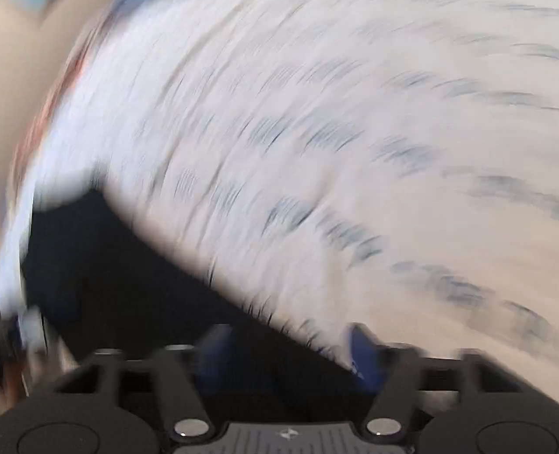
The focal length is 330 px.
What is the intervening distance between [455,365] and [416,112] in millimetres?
196

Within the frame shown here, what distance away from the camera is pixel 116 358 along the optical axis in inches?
3.13

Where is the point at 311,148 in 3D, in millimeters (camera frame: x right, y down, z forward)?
(25, -64, 258)

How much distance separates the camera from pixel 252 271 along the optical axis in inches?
9.57

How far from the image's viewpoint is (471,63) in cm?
20.5

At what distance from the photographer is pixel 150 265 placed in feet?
1.019

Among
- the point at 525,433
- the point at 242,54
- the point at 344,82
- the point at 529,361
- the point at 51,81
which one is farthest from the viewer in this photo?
the point at 51,81

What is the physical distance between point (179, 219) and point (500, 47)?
334mm

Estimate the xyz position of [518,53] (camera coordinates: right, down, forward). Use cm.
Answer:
(18.9, -14.7, 18.4)

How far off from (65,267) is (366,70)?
17.94 inches

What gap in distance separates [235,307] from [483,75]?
0.865ft

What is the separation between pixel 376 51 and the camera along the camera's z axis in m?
0.263

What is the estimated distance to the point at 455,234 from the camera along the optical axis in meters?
0.173

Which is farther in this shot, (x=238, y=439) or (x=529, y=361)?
(x=529, y=361)

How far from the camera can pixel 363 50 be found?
0.272 metres

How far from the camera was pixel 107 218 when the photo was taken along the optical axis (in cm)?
39.8

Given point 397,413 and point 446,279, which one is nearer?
point 397,413

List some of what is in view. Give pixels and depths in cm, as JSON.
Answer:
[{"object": "pants", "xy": [139, 277], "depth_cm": 31.2}]
